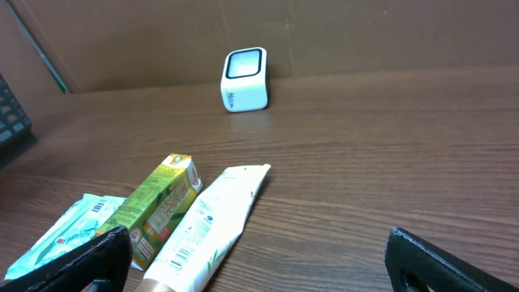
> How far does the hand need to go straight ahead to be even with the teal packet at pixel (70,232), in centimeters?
About 17.1 cm
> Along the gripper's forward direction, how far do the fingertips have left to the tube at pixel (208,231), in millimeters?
About 138 mm
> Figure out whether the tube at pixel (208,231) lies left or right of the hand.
Left
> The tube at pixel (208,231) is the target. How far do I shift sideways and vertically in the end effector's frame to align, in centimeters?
Left 5.2 cm and down 12.3 cm
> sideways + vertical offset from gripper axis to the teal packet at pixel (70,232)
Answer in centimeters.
Left 22.8 cm and down 15.7 cm
